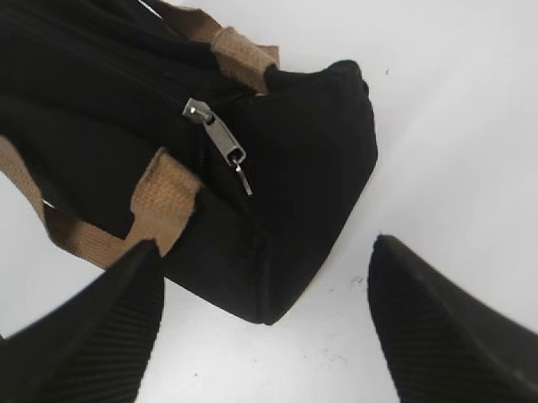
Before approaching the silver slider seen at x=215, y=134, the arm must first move 2 centimeters left and 2 centimeters up.
